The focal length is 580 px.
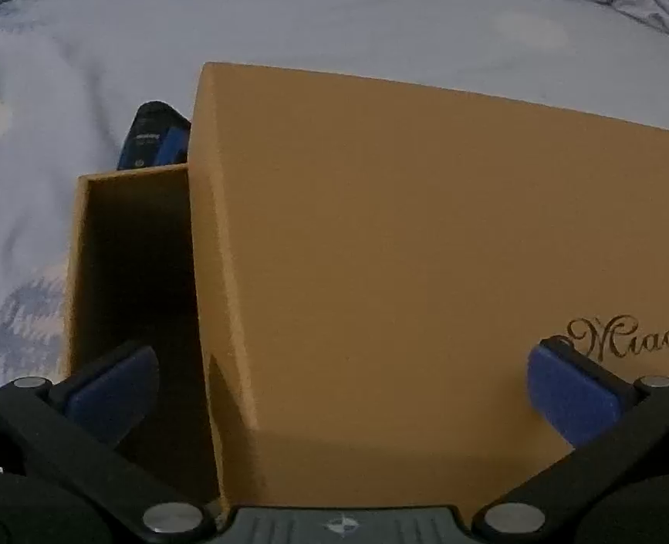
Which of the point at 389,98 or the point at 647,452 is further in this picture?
the point at 389,98

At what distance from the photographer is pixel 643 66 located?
601mm

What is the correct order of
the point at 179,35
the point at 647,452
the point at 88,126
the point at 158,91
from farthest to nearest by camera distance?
1. the point at 179,35
2. the point at 158,91
3. the point at 88,126
4. the point at 647,452

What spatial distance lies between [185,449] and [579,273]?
19.5 cm

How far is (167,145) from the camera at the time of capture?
1.244 feet

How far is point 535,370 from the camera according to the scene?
13.1cm

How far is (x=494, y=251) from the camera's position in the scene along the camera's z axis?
0.550 ft

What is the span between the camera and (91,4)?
1.969ft

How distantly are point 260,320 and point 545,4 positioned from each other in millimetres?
732

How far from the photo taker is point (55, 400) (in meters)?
0.098

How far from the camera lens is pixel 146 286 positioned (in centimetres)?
28.8

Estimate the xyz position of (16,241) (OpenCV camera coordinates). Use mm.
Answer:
(-218, -17, 352)

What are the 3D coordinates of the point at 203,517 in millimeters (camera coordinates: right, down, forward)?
(-16, 30, 64)

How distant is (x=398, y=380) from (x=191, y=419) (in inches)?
6.66

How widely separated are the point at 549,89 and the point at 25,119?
50.1 cm

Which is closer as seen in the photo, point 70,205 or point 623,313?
point 623,313

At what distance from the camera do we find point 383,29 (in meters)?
0.588

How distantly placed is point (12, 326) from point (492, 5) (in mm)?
651

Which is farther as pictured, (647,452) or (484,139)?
(484,139)

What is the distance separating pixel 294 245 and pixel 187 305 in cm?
17.3

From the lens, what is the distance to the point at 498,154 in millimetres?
198

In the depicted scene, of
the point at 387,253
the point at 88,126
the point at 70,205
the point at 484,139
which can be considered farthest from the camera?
the point at 88,126

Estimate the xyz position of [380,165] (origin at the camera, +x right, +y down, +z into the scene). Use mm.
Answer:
(15, -34, 181)
